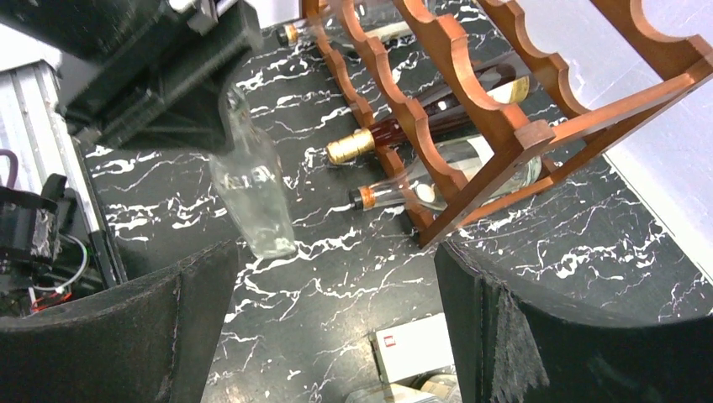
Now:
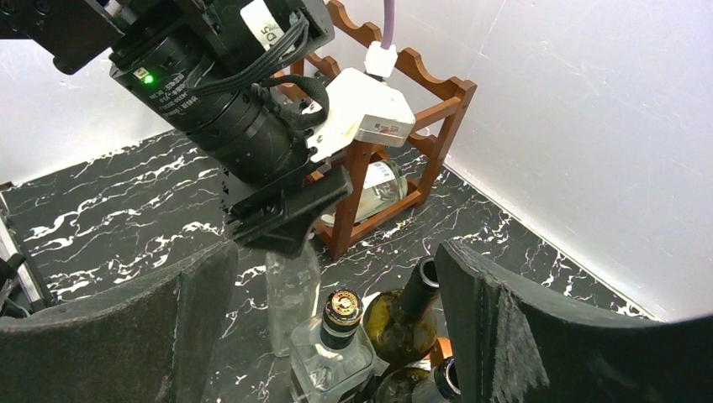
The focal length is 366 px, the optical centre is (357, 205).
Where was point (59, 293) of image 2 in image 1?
[116, 228]
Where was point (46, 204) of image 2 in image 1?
hidden
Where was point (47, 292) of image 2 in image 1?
[106, 224]
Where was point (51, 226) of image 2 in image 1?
hidden
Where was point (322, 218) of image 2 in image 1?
[416, 192]
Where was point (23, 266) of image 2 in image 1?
[85, 189]
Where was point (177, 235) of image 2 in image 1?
hidden
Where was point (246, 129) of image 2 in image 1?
moved
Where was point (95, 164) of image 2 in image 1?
hidden
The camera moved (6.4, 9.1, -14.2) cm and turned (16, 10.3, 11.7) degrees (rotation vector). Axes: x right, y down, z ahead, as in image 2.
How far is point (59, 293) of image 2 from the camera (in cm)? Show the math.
Match in image 1: (116, 228)
Lens distortion: small
Corrected for the turn = (116, 228) rotated by (-16, -10.3, -11.7) degrees = (4, 419)
Shift in y = 419 - 293 = 126 px
Pixels from centre = 419 - 205 = 214 px
Depth = (focal length × move down - pixels from centre × move ahead) / shift = (366 × 9.1 - 214 × (-14.2)) / 126 = (3330.6 - (-3038.8)) / 126 = 6369.4 / 126 = 50.6 cm
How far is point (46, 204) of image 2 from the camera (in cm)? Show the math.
Match in image 1: hidden, so can't triangulate
Depth ≈ 59.7 cm
